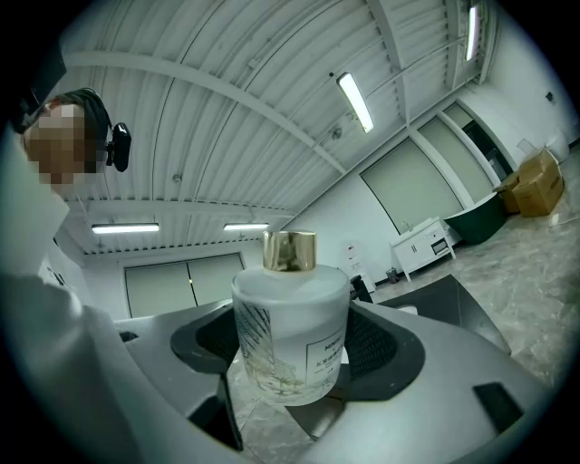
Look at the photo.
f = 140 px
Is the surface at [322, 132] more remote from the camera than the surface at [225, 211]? no
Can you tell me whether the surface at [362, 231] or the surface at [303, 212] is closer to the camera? the surface at [362, 231]
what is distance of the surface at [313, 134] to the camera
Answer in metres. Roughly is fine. 2.0 m
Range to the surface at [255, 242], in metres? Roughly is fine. 5.3 m
